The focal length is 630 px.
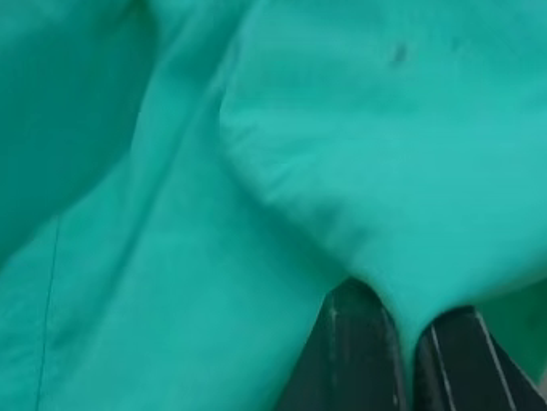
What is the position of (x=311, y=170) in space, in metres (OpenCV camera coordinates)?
(0.007, -0.006, 0.107)

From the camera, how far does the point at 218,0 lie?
146 mm

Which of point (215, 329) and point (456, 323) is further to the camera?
point (215, 329)

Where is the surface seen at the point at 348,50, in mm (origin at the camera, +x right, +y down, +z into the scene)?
(15, -31, 128)

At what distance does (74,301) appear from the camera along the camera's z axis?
129 mm

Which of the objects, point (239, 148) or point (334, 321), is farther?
point (239, 148)

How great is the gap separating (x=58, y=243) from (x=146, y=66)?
0.046 m

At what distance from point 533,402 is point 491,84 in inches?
2.92

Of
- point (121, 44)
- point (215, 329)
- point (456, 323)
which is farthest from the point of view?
point (121, 44)

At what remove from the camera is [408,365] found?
73 millimetres

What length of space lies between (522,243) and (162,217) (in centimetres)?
6.9

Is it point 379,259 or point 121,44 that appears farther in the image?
point 121,44

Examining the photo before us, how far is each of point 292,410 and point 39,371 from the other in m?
0.074

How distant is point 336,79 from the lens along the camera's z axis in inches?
4.91

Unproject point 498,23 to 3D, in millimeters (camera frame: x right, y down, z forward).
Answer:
(47, -38, 130)

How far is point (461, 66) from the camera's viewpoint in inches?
4.95

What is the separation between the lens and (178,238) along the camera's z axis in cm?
12.3

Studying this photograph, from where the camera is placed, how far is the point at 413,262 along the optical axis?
83 millimetres

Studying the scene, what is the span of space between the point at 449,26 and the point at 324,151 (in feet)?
0.145

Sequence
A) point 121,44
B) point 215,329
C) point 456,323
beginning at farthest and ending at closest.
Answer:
point 121,44 > point 215,329 > point 456,323

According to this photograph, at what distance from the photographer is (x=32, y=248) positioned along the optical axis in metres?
0.143

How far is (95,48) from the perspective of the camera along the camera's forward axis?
0.502ft
